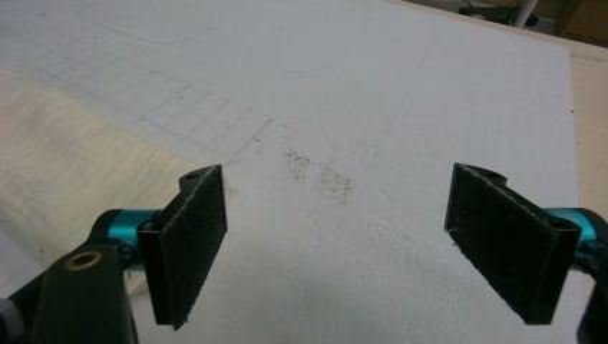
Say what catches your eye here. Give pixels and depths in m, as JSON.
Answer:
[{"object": "towel", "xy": [79, 172], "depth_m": 0.164}]

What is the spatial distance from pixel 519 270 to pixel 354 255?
9.1 cm

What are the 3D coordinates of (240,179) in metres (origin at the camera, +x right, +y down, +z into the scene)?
(-0.037, 0.004, 0.186)

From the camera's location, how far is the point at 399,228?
0.168m

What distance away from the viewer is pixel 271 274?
5.85 inches

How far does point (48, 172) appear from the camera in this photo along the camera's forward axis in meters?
0.165

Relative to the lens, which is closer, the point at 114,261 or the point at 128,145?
the point at 114,261

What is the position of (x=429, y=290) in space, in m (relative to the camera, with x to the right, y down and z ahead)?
(0.060, 0.056, 0.147)

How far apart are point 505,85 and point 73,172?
1.061 feet

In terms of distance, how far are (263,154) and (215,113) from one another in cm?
5.4

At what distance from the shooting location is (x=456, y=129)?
0.739 feet

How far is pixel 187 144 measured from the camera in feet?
0.670

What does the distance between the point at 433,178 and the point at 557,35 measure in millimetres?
2172

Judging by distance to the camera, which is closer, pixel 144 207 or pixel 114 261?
pixel 114 261

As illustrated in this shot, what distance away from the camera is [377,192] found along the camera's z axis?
0.604ft

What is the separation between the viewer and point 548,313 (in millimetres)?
67

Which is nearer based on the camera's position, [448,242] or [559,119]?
[448,242]

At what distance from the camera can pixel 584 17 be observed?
1603mm
